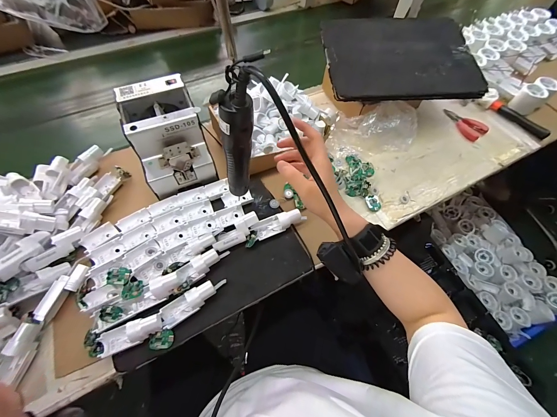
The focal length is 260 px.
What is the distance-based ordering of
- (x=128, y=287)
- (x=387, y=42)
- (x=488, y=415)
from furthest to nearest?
(x=387, y=42) → (x=128, y=287) → (x=488, y=415)

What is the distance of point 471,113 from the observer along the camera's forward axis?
68.4cm

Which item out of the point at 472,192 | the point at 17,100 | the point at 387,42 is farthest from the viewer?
the point at 472,192

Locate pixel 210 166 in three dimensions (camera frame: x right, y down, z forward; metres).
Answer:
(-0.132, -0.082, 0.505)

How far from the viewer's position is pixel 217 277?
454 mm

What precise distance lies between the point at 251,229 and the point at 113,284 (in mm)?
244

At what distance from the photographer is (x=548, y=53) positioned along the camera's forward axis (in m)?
0.816

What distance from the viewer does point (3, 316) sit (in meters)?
0.387

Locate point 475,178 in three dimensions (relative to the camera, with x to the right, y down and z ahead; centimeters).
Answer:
(43.7, -6.8, 57.9)

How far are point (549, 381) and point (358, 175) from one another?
49.95 inches

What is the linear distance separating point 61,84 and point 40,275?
683mm

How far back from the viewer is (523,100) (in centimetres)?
68.5

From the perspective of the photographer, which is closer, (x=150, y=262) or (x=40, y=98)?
(x=150, y=262)

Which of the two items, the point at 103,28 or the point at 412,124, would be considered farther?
the point at 103,28

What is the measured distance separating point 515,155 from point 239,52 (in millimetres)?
898

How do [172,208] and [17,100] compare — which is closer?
[172,208]

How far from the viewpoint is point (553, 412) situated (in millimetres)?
998

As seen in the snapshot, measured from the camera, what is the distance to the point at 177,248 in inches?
18.22

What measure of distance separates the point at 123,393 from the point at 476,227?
1445 mm

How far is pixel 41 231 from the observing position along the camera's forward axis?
0.437 meters

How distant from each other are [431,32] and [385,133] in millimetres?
274

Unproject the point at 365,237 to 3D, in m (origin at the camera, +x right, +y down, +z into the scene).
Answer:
(0.118, 0.040, 0.354)

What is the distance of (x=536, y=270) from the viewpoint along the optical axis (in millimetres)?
898
